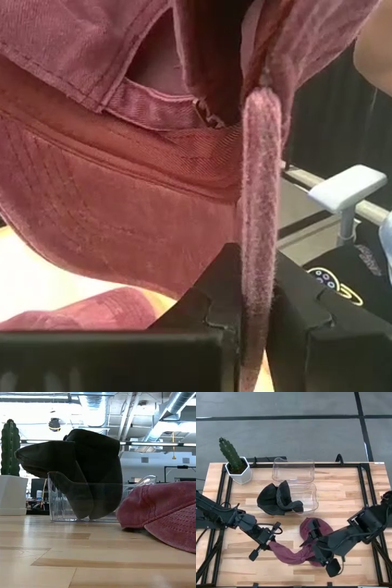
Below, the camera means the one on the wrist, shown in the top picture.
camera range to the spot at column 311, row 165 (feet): 8.0
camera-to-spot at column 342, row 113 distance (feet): 6.9
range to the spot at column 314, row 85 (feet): 7.2
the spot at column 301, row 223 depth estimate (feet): 6.7
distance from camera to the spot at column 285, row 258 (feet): 0.3
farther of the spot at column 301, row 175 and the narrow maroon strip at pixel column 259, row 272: spot at column 301, row 175
